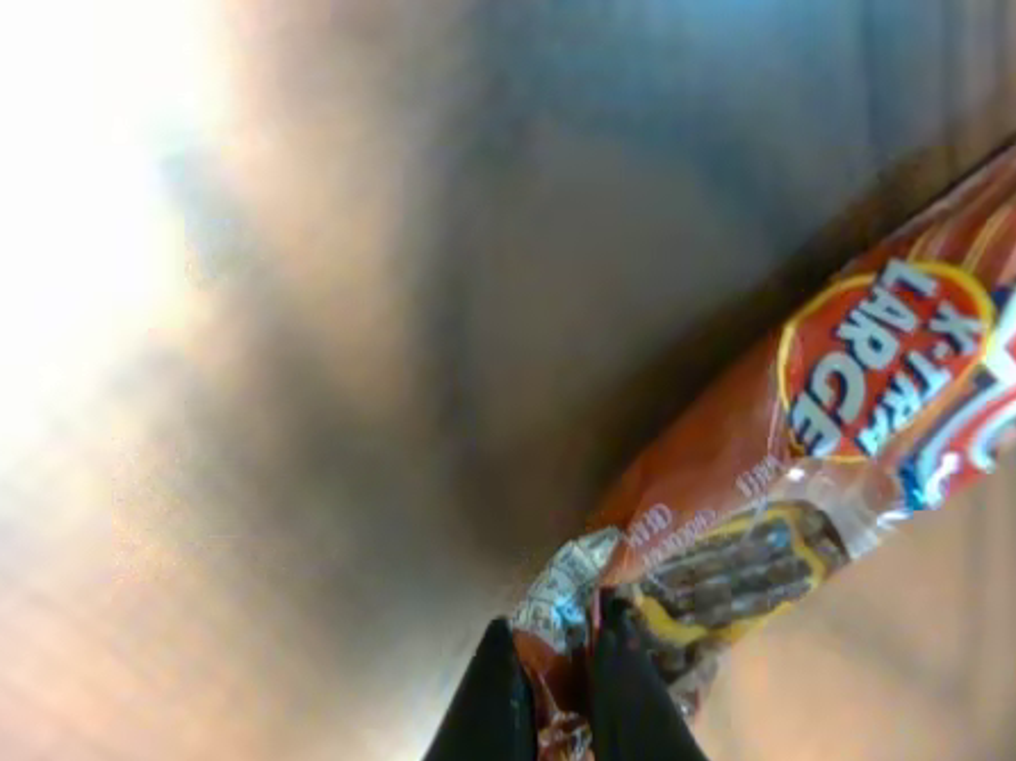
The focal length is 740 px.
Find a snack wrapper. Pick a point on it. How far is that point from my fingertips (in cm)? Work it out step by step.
Where the fingertips would meet: pixel (540, 678), depth ≈ 9.5 cm
Snack wrapper: pixel (871, 408), depth ≈ 9.0 cm
Ahead = object depth − fingertip depth = 9.0 − 9.5 = -0.5 cm
Right of the fingertips ≈ 4.0 cm
Down from the fingertips ≈ -3.5 cm
Distance = √(ahead² + right² + down²) = √((-0.5)² + 4.0² + (-3.5)²) = 5.3 cm
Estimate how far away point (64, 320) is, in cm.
7.5
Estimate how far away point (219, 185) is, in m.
0.07
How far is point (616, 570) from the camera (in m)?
0.09
